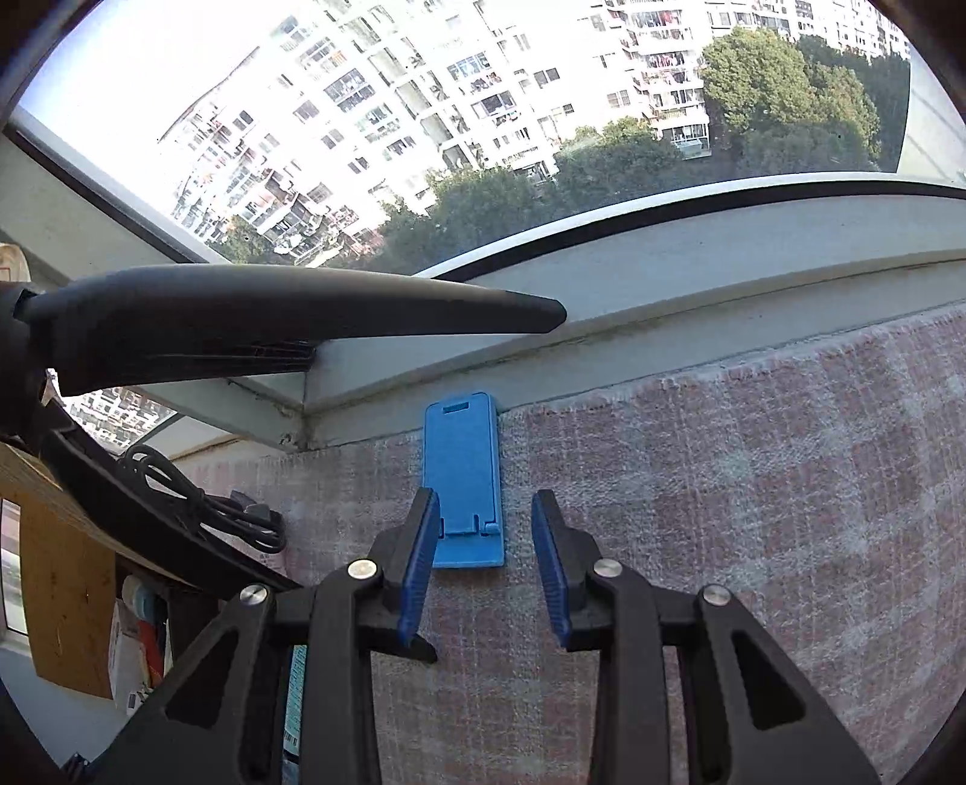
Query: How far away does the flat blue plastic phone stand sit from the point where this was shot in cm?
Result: Approximately 15.9 cm
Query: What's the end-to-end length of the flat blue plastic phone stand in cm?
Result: Approximately 7.7 cm
